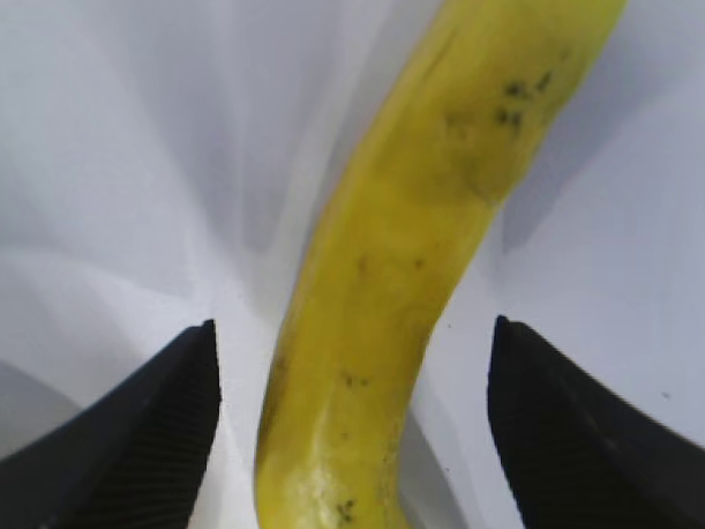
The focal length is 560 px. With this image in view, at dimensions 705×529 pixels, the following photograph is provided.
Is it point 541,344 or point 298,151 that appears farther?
point 298,151

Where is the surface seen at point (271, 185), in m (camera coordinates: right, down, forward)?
(-0.020, -0.020, 0.142)

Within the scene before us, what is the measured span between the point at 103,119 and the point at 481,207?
0.094 m

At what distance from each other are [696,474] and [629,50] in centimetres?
10.3

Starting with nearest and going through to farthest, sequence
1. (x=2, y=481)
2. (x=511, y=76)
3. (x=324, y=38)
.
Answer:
(x=2, y=481) → (x=511, y=76) → (x=324, y=38)

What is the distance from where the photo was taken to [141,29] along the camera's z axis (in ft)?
0.437

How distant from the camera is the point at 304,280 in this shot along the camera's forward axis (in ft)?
0.392

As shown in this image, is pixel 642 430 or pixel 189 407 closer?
pixel 642 430

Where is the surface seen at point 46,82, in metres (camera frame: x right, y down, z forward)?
(-0.074, -0.044, 0.137)

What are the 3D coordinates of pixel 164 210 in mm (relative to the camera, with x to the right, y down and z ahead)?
(-48, -14, 144)

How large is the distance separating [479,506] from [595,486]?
0.099 m

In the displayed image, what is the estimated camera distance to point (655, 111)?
137 millimetres

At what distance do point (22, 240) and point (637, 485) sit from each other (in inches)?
5.70

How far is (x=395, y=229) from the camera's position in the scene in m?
0.107

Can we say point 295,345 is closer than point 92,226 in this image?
Yes

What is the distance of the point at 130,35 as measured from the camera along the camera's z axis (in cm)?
13.3

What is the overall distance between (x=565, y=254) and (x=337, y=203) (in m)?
0.066

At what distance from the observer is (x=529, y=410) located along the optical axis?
0.099 metres

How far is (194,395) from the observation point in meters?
0.106

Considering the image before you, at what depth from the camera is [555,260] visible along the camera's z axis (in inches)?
5.77

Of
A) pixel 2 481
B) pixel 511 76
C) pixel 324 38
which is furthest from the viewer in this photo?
pixel 324 38

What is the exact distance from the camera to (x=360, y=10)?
131mm

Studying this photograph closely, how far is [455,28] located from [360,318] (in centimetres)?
5.7
